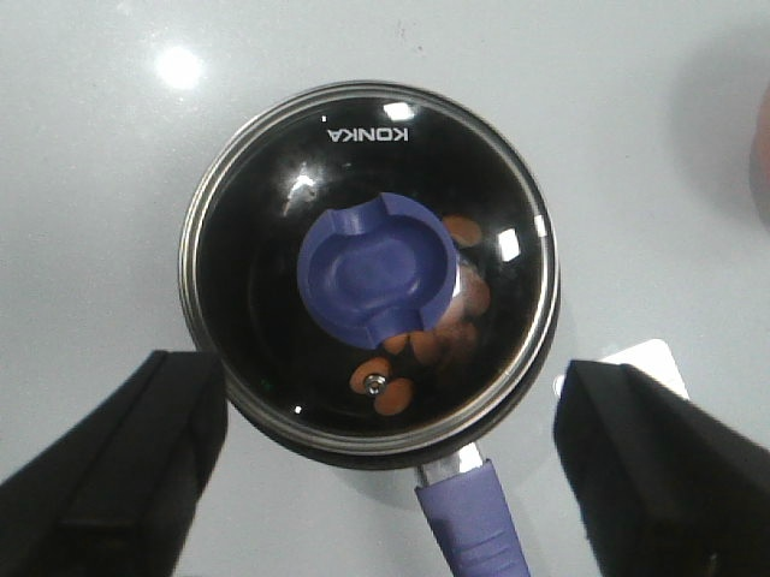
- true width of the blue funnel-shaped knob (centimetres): 6.2
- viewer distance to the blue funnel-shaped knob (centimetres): 23.2
